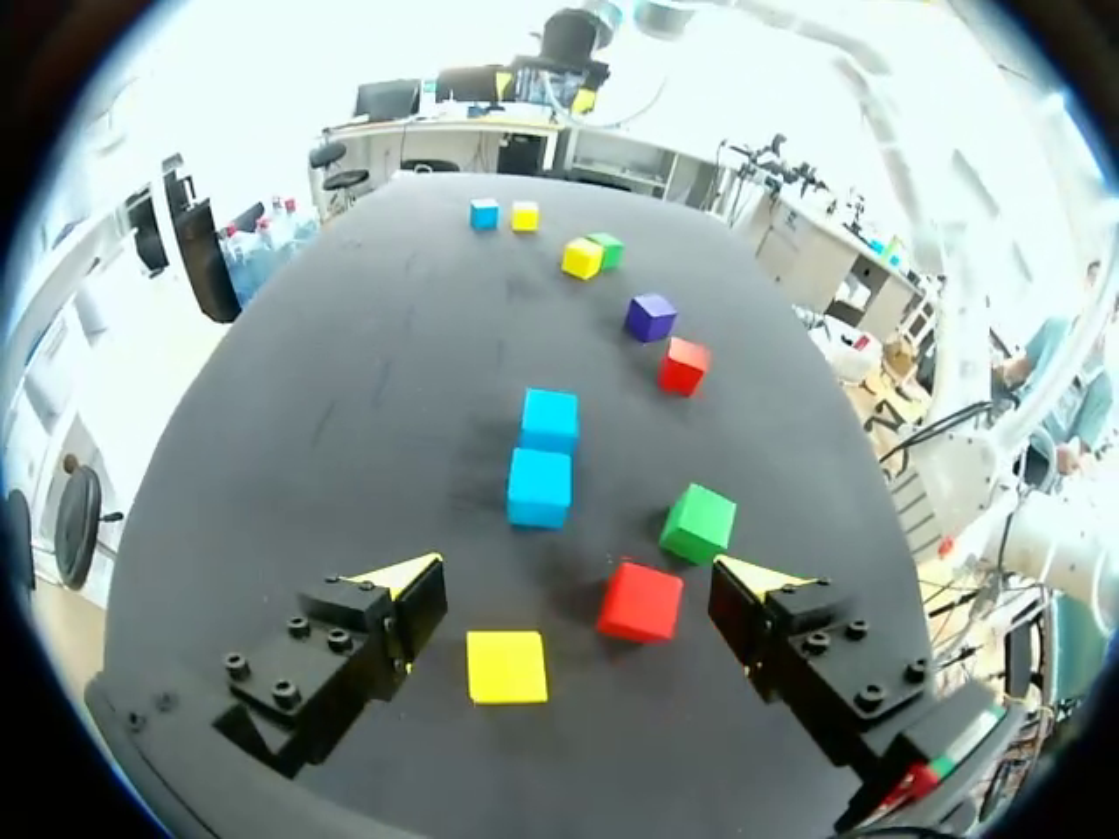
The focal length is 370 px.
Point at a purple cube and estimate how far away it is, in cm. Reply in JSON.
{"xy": [651, 315], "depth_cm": 29.7}
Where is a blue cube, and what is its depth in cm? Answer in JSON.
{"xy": [537, 497], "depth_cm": 17.7}
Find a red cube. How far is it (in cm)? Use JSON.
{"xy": [642, 595], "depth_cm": 15.6}
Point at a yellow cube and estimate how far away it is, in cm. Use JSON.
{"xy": [502, 659], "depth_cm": 12.7}
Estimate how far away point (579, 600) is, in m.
0.176
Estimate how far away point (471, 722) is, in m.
0.126
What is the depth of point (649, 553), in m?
0.199
